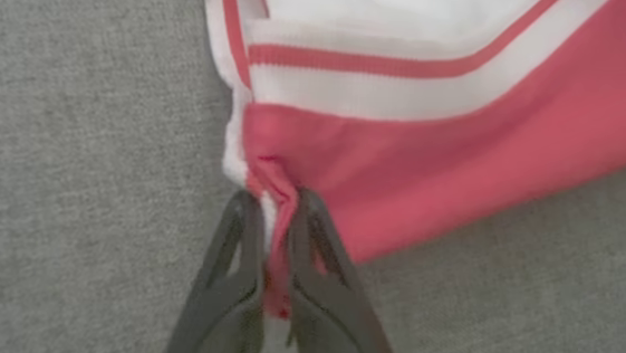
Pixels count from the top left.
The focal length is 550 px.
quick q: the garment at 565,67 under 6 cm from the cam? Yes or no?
No.
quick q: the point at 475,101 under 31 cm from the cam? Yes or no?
Yes.
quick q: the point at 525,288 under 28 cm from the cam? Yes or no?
Yes.
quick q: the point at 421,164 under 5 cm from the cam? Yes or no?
No.
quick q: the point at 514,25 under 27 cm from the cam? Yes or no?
Yes.
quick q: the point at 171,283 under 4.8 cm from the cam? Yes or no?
No.
